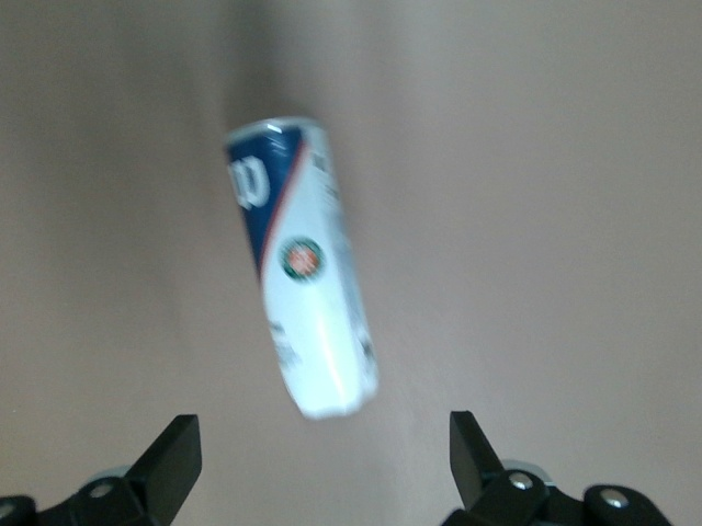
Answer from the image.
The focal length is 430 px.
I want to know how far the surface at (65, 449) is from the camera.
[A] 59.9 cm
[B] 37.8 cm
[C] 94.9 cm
B
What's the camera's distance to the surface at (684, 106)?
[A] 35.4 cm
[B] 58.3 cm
A
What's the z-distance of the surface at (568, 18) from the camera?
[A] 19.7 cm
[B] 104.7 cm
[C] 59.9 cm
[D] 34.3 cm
D
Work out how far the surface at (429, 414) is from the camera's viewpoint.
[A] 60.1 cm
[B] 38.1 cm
B
